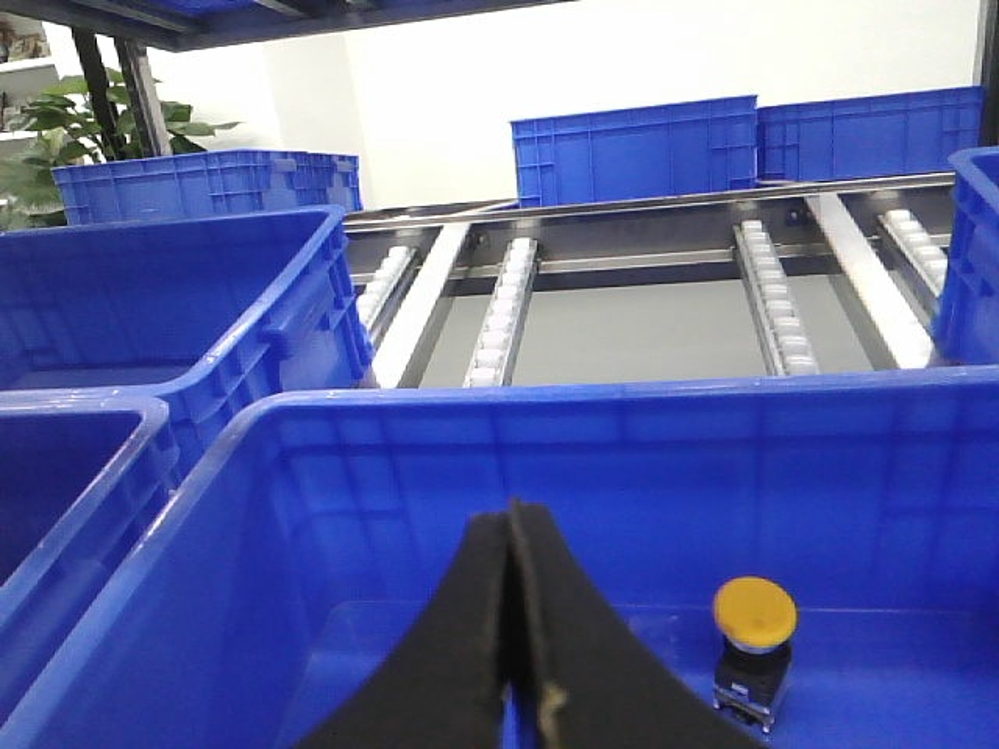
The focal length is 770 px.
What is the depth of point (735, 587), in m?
0.39
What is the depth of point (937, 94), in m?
1.60
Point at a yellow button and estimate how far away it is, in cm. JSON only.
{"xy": [754, 609], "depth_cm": 37.7}
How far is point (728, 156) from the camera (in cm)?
138.8
